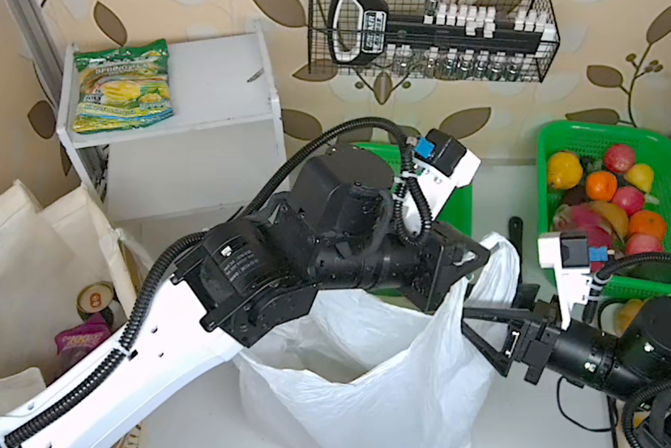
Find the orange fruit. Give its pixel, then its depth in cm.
(601, 185), 110.6 cm
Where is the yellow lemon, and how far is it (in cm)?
(565, 170), 109.6 cm
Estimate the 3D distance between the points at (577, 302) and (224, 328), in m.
0.362
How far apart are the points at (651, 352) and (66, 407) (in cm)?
45.6
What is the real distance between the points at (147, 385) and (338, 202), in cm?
18.1
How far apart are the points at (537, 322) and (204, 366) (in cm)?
30.4
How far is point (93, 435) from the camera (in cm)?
40.5
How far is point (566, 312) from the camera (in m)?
0.574
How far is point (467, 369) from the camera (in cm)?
64.4
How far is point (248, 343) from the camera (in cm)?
45.1
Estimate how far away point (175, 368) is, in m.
0.412
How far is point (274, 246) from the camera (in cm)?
47.1
